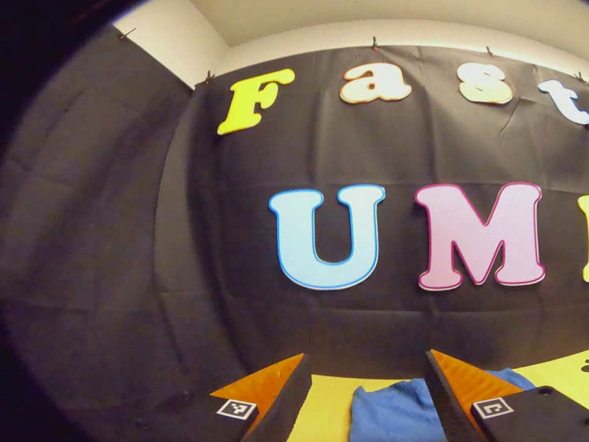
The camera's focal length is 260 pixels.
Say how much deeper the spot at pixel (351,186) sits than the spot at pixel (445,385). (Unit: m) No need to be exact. 0.58 meters
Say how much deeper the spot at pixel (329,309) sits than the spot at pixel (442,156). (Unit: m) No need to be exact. 0.09 meters
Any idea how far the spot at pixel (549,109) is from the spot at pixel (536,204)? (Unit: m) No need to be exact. 0.40 meters
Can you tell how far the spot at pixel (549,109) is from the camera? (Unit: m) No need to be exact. 0.39 meters
